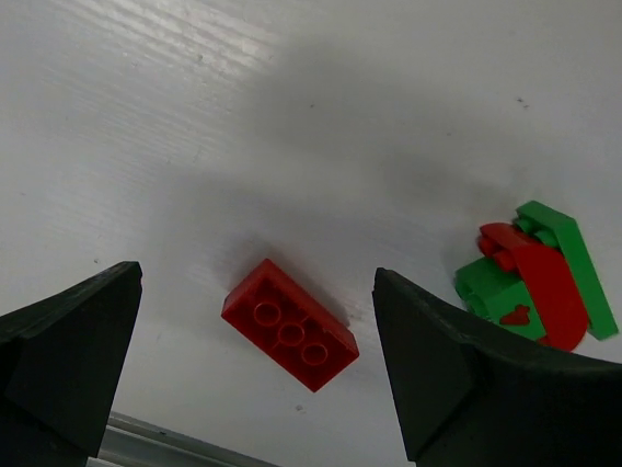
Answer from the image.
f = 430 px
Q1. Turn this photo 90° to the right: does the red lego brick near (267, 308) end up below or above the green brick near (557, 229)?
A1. above

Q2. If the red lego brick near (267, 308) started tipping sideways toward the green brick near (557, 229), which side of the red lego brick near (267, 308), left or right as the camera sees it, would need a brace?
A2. right

